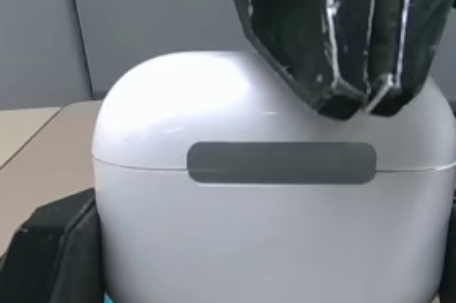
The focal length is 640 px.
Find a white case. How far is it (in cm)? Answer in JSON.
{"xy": [236, 247], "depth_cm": 8.8}
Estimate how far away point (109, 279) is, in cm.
9.4
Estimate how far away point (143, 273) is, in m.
0.090
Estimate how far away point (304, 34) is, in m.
0.068
